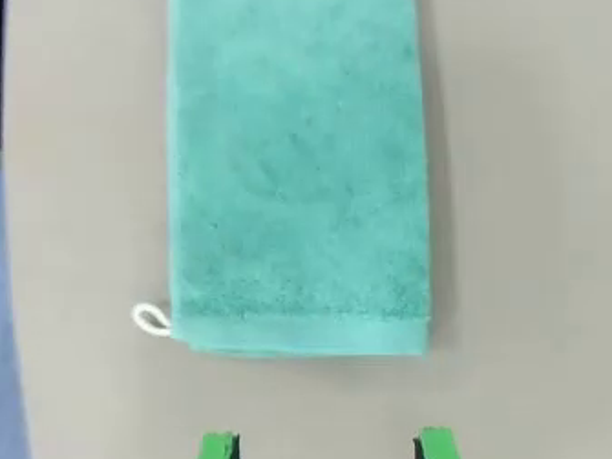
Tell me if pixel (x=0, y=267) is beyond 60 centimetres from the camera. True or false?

true

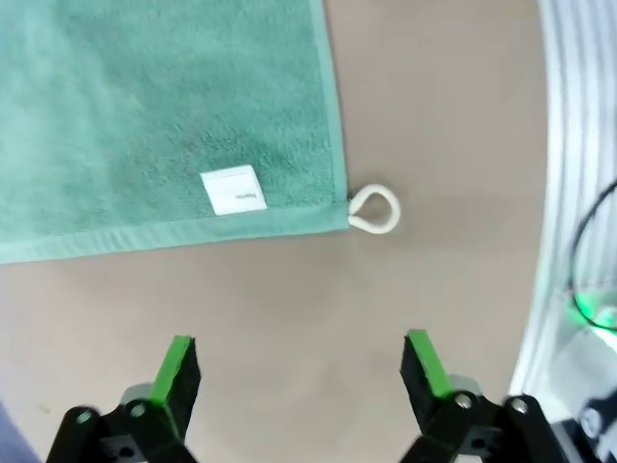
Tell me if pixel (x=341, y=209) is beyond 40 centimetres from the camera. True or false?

false

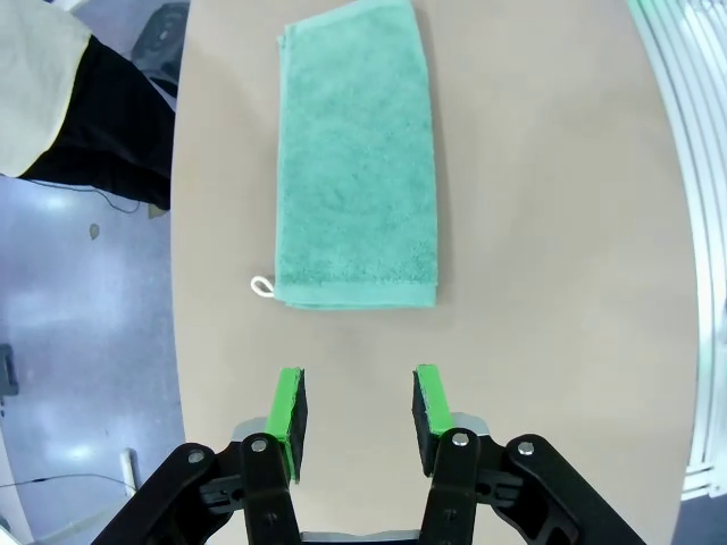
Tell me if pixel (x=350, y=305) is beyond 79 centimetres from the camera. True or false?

false

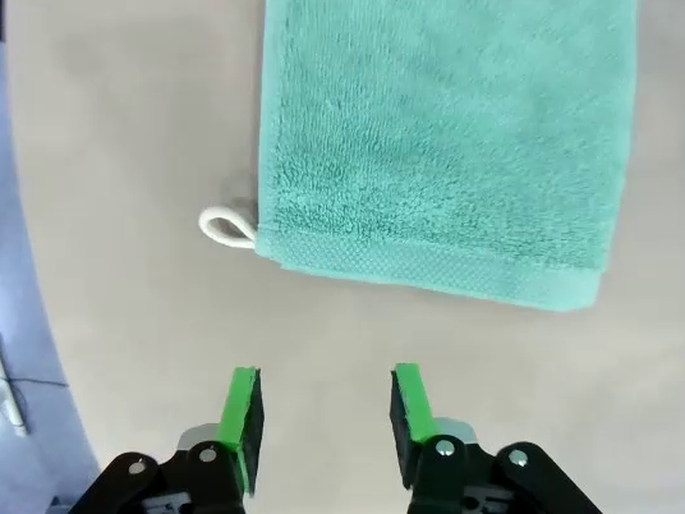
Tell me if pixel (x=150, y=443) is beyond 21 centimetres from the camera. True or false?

true

